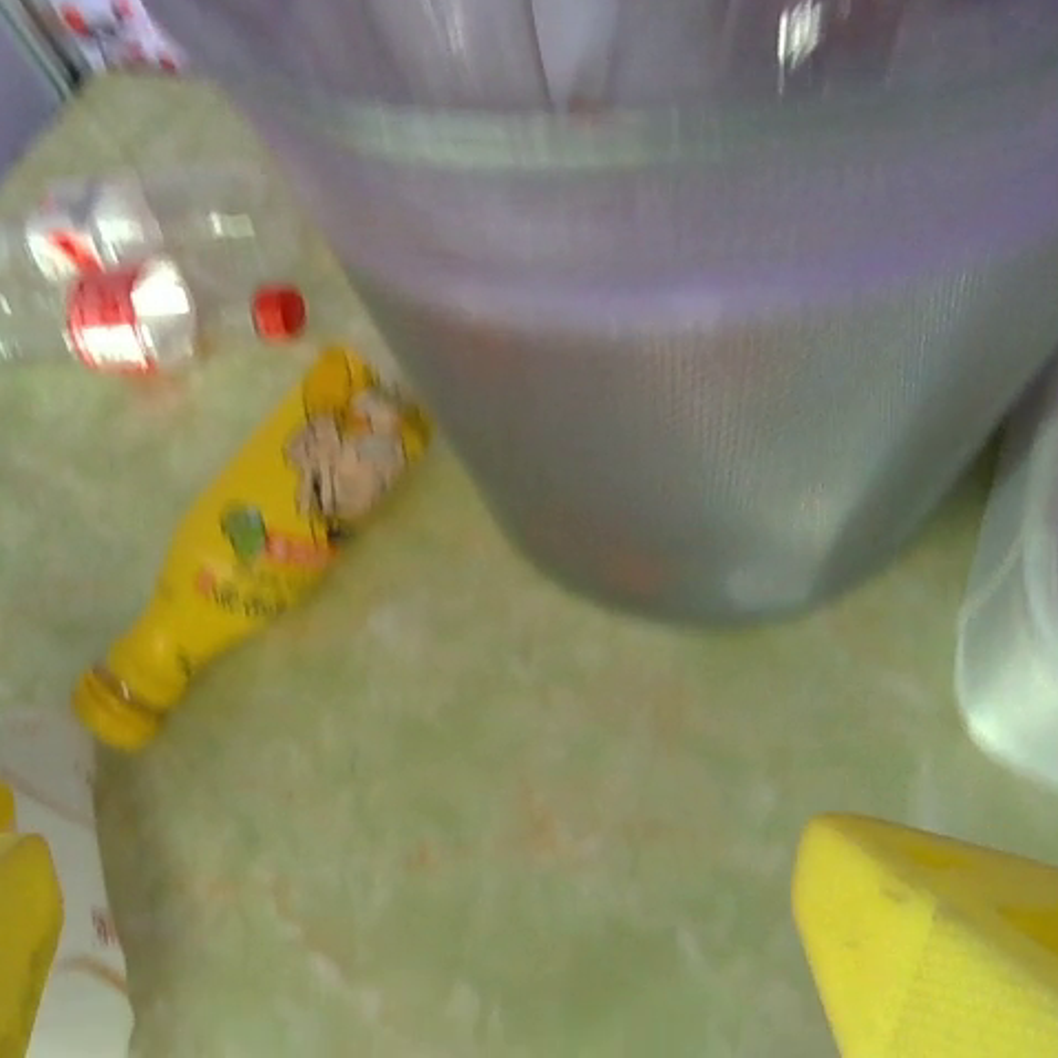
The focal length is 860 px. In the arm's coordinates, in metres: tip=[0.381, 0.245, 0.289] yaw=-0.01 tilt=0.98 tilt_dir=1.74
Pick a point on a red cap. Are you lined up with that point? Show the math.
Red cap: at (277, 308)
Going straight down, the gripper lands at: (621, 971)
Error right in the image ~ -0.133 m
Error up in the image ~ 0.319 m
Image right, in the arm's axes = (cos(yaw), sin(yaw)) = (cos(-0.01), sin(-0.01)) = (1.000, -0.010)
Image up, in the arm's axes = (-sin(yaw), cos(yaw)) = (0.010, 1.000)
Move = error right * image right + error up * image up = -0.133 * (1.000, -0.010) + 0.319 * (0.010, 1.000) = (-0.130, 0.320) m
New position = tip + move = (0.381, 0.245) + (-0.130, 0.320) = (0.251, 0.565) m
Distance to move = sqrt((-0.130)**2 + 0.320**2) = 0.345 m
Lined up (within 0.02 m)? 0.345 >= 0.02, so no
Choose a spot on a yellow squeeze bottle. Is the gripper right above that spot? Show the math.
Yellow squeeze bottle: at (257, 540)
Going straight down, the gripper lands at: (621, 971)
Error right in the image ~ -0.127 m
Error up in the image ~ 0.169 m
Image right, in the arm's axes = (cos(yaw), sin(yaw)) = (cos(-0.01), sin(-0.01)) = (1.000, -0.010)
Image up, in the arm's axes = (-sin(yaw), cos(yaw)) = (0.010, 1.000)
Move = error right * image right + error up * image up = -0.127 * (1.000, -0.010) + 0.169 * (0.010, 1.000) = (-0.125, 0.170) m
New position = tip + move = (0.381, 0.245) + (-0.125, 0.170) = (0.256, 0.415) m
Distance to move = sqrt((-0.125)**2 + 0.170**2) = 0.211 m
Lined up (within 0.02 m)? 0.211 >= 0.02, so no
